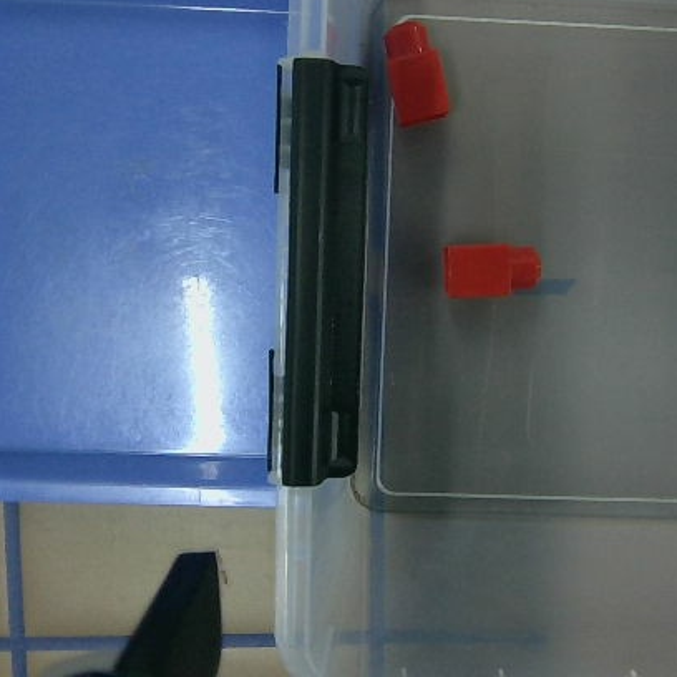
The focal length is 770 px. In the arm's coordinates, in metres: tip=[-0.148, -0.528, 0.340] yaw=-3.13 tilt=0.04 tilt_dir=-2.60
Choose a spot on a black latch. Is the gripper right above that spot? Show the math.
Black latch: at (326, 161)
Where the gripper would land: (402, 325)
Offset right in the picture: about -0.036 m
Offset up in the picture: about 0.094 m
Picture right, in the arm's axes = (cos(yaw), sin(yaw)) = (cos(-3.13), sin(-3.13)) = (-1.000, -0.012)
Picture up, in the arm's axes = (-sin(yaw), cos(yaw)) = (0.012, -1.000)
Move = offset right * picture right + offset up * picture up = -0.036 * (-1.000, -0.012) + 0.094 * (0.012, -1.000) = (0.037, -0.094) m
Target = tip + move = (-0.148, -0.528) + (0.037, -0.094) = (-0.111, -0.622) m
Distance to move = sqrt(0.037^2 + (-0.094)^2) = 0.101 m
Lined up (within 0.02 m)? 0.101 >= 0.02, so no
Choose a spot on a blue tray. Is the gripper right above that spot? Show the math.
Blue tray: at (90, 88)
Where the gripper would land: (402, 325)
Offset right in the picture: about -0.193 m
Offset up in the picture: about 0.152 m
Picture right, in the arm's axes = (cos(yaw), sin(yaw)) = (cos(-3.13), sin(-3.13)) = (-1.000, -0.012)
Picture up, in the arm's axes = (-sin(yaw), cos(yaw)) = (0.012, -1.000)
Move = offset right * picture right + offset up * picture up = -0.193 * (-1.000, -0.012) + 0.152 * (0.012, -1.000) = (0.195, -0.150) m
Target = tip + move = (-0.148, -0.528) + (0.195, -0.150) = (0.047, -0.678) m
Distance to move = sqrt(0.195^2 + (-0.150)^2) = 0.246 m
Lined up (within 0.02 m)? 0.246 >= 0.02, so no
